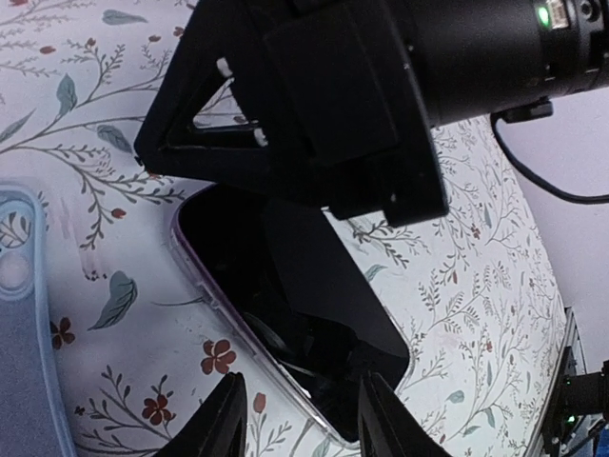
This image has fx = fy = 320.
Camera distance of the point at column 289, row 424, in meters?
Approximately 0.13 meters.
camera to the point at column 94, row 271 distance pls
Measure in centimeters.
I'd estimate 11 centimeters.
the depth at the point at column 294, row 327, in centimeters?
Depth: 14 centimeters.
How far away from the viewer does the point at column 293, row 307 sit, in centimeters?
14 centimeters from the camera.
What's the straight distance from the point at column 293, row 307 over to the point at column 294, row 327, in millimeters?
About 9 millimeters.
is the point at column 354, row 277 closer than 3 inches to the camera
no
